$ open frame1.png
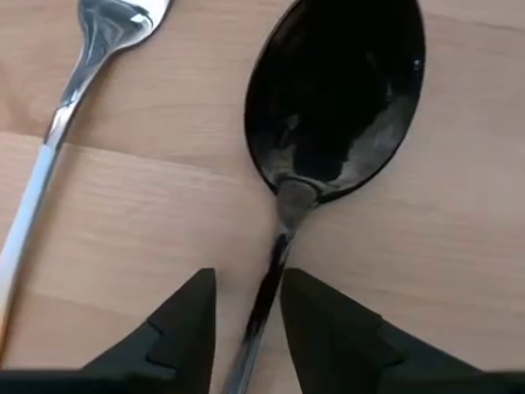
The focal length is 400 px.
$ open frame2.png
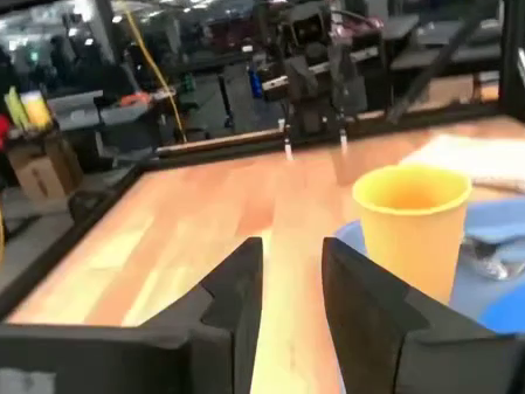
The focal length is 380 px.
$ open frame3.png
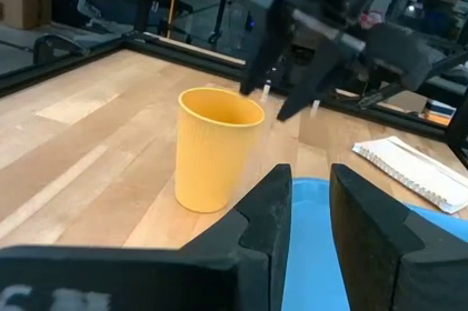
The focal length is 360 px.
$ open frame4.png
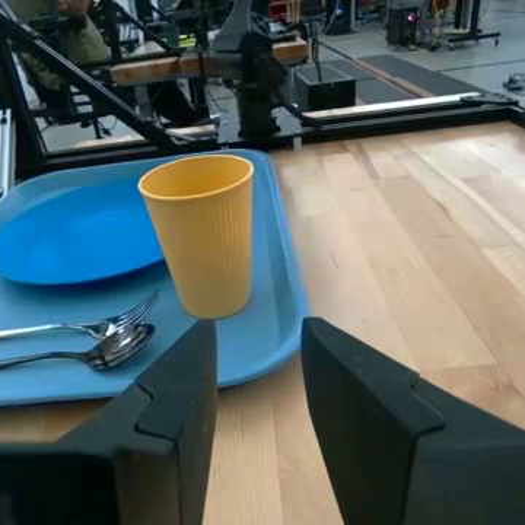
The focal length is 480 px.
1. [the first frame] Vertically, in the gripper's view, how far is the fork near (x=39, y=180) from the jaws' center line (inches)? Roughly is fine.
1 in up.
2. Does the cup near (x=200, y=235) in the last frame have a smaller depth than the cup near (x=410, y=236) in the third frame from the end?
Nope.
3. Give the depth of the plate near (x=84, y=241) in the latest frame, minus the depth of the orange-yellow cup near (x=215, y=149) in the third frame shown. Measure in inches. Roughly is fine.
7 in.
